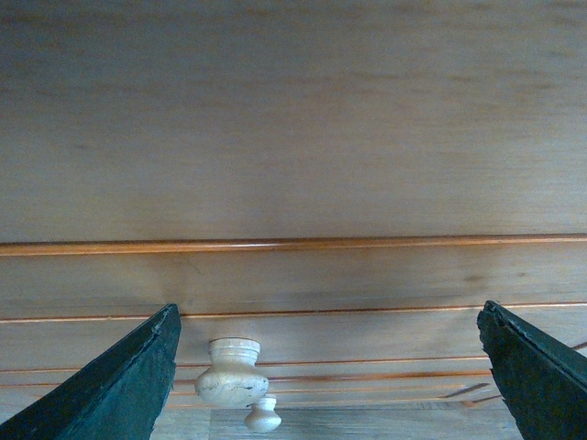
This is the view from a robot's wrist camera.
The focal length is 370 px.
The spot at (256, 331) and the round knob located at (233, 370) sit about 1.4 centimeters from each other.
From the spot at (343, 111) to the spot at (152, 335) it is 6.4 centimeters.
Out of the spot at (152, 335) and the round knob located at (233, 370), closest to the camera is the spot at (152, 335).
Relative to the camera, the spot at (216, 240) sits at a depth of 7.2 centimeters.
